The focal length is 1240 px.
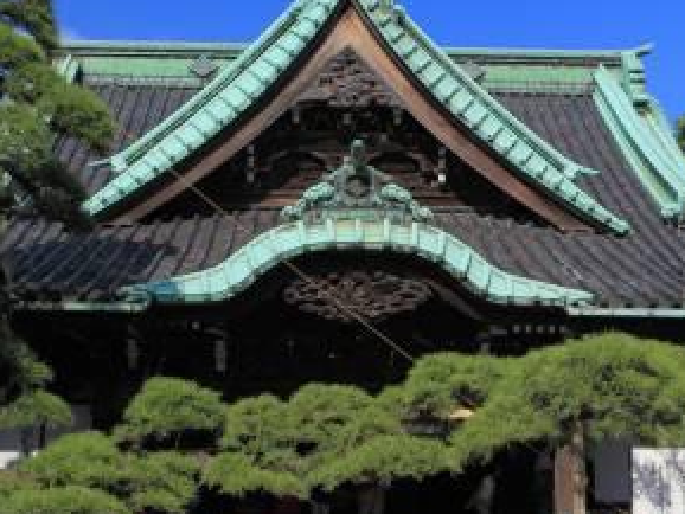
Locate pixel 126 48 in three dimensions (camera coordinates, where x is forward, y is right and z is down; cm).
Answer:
(2469, -426, -412)

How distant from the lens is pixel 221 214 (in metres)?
17.9

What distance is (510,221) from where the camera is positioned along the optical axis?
18102 millimetres

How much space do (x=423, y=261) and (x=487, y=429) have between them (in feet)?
14.8

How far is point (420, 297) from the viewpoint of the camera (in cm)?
1545

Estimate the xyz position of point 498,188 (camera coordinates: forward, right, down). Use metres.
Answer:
(17.74, 2.25, -0.99)

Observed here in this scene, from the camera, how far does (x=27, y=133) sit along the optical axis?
40.0ft

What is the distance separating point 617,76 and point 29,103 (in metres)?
15.4

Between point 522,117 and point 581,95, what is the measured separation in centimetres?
191

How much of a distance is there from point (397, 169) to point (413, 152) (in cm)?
38

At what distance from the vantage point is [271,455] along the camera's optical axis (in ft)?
39.9

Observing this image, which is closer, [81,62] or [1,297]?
[1,297]

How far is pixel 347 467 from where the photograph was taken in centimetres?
1150

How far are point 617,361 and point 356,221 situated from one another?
5227mm

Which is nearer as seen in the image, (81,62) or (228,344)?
(228,344)

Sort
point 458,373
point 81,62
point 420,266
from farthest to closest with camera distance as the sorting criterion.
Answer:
1. point 81,62
2. point 420,266
3. point 458,373

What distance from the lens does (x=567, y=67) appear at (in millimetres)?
25394

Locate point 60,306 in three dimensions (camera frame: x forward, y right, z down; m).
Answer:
(14.65, -3.32, 0.59)

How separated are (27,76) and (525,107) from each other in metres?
13.7

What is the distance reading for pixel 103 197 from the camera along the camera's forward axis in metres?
16.8

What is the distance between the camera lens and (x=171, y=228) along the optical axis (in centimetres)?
1761

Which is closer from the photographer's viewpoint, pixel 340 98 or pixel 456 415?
pixel 456 415

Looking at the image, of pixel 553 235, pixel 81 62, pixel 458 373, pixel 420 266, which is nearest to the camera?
pixel 458 373
